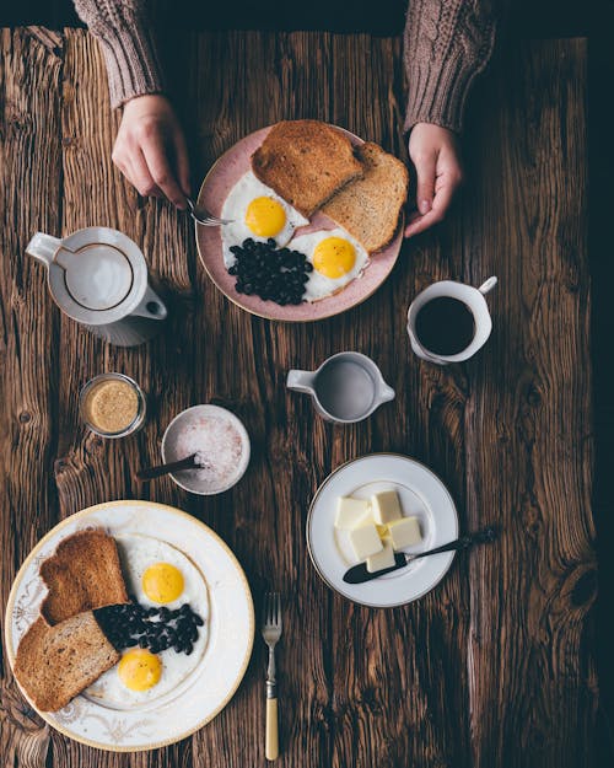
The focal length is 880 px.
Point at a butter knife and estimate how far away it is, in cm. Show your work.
Pixel: (409, 558)
Opposite edges: (344, 579), (497, 531)
Span in pixels = √((497 − 344)² + (579 − 531)²) = 160 px
Real span ≈ 17.2 cm
Distance from the camera = focal length × real span / span in pixels = 880 × 17.2 / 160 = 94.6 cm
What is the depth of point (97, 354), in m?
0.968
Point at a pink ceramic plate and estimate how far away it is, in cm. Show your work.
Pixel: (254, 304)
Opposite edges: (203, 186), (355, 304)
Span in pixels = √((355 − 203)² + (304 − 186)²) = 192 px
Real span ≈ 21.0 cm
Distance from the camera = focal length × real span / span in pixels = 880 × 21.0 / 192 = 96.2 cm
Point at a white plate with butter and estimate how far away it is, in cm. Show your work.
Pixel: (413, 504)
Opposite edges: (349, 599), (414, 460)
Span in pixels = √((414 − 349)² + (599 − 460)²) = 153 px
Real span ≈ 16.5 cm
Distance from the camera = focal length × real span / span in pixels = 880 × 16.5 / 153 = 94.9 cm
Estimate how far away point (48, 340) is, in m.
0.969
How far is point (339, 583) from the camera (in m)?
0.937
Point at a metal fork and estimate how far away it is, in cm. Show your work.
Pixel: (270, 671)
Opposite edges: (272, 592), (272, 758)
Span in pixels = 758 − 592 = 166 px
Real span ≈ 17.8 cm
Distance from the camera = focal length × real span / span in pixels = 880 × 17.8 / 166 = 94.4 cm
